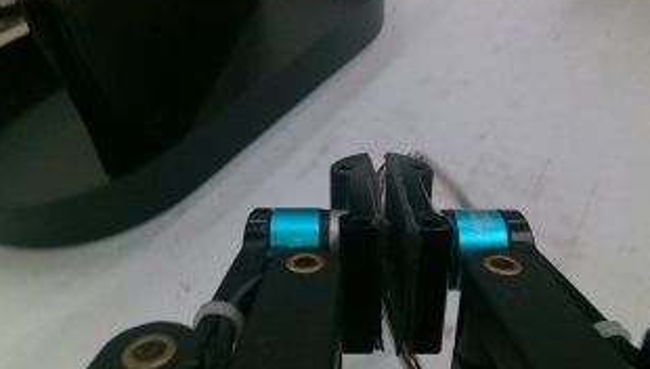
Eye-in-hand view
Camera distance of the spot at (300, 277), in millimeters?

I'd say 71 mm.

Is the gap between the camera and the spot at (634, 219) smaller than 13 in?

Yes.

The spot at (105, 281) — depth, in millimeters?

It's 189 mm away.

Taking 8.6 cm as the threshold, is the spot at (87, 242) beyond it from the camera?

Yes.

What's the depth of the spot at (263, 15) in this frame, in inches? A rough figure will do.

Approximately 13 in.

